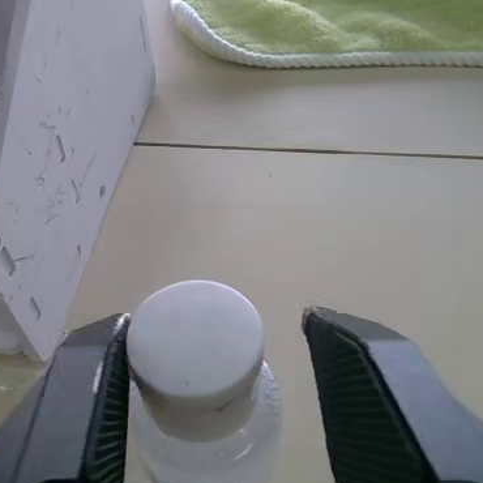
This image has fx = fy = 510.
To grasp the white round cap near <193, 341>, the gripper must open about 2 cm.
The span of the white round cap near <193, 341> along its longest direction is 3 cm.
